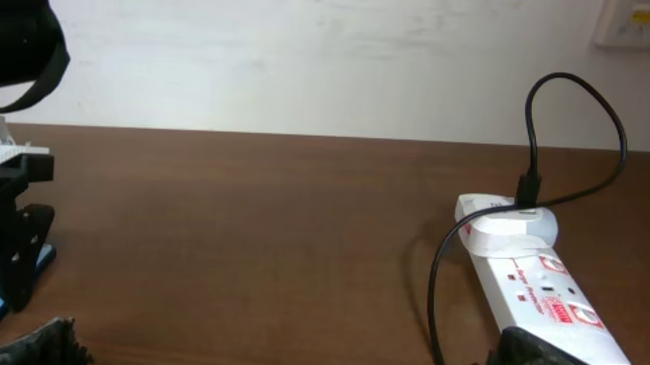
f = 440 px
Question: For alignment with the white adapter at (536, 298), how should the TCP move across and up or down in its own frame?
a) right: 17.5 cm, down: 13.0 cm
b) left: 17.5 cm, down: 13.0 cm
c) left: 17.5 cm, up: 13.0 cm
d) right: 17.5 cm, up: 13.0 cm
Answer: a) right: 17.5 cm, down: 13.0 cm

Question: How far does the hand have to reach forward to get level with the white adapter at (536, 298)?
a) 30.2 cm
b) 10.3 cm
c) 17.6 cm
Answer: c) 17.6 cm

